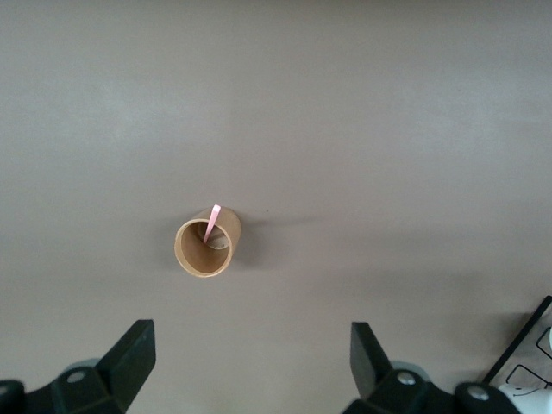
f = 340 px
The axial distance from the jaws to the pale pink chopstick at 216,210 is 21 cm.
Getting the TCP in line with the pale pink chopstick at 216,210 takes 6 cm to the left and 3 cm up.
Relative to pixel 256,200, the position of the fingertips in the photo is lower.
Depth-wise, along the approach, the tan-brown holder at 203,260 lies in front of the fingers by 33 cm.
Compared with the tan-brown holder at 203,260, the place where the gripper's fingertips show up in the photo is lower.
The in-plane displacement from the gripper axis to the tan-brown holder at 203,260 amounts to 10 cm to the left and 6 cm down.
